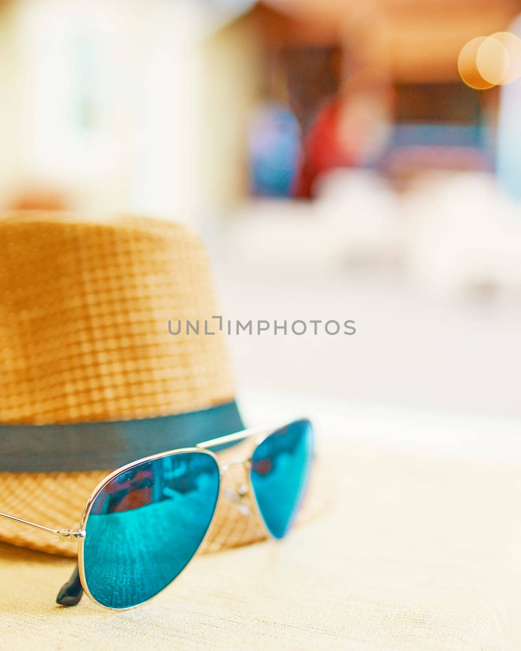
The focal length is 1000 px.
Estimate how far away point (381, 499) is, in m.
0.347
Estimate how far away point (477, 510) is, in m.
0.345
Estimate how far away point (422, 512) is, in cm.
34.4
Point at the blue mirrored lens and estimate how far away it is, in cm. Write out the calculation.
Pixel: (148, 527)
Endpoints: (94, 597), (204, 453)
Apparent size = √((204 - 94)² + (597 - 453)²) = 181 px
Actual size ≈ 5.9 cm
Distance from the camera = focal length × actual size / apparent size = 1000 × 5.9 / 181 = 32.6 cm
